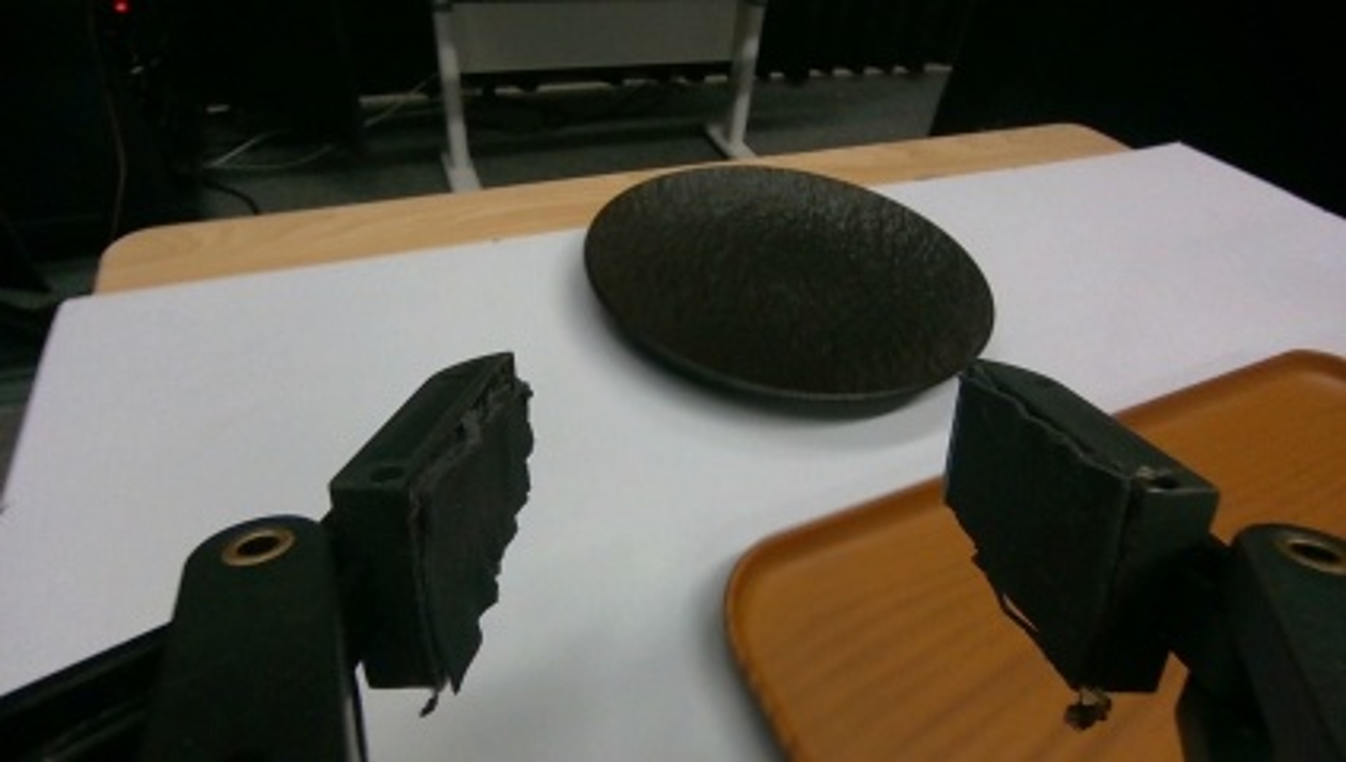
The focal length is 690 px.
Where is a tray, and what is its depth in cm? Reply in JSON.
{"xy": [893, 674], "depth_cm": 21.7}
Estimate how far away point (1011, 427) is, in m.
0.087
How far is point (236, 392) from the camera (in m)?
0.283
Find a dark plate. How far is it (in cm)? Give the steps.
Location: (772, 277)
Endpoints: (585, 243), (993, 325)
Apparent size = √((993 - 585)² + (325 - 243)²) = 416 px
Physical size ≈ 20.5 cm
Depth = focal length · physical size / apparent size = 690 · 20.5 / 416 = 34.0 cm
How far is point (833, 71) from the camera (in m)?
2.375
